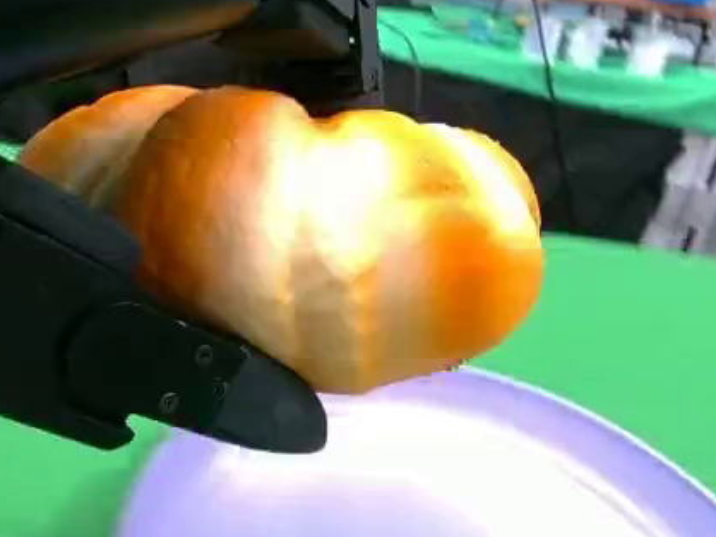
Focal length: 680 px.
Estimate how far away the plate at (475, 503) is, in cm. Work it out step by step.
Physical size ≈ 19.0 cm
Edge pixels: (136, 486), (703, 486)
Size in the image = 703 − 136 = 567 px
Depth = focal length × physical size / size in the image = 680 × 19.0 / 567 = 22.8 cm
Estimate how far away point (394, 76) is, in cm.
96.4
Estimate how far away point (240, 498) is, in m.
0.221
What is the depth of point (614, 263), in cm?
47.1
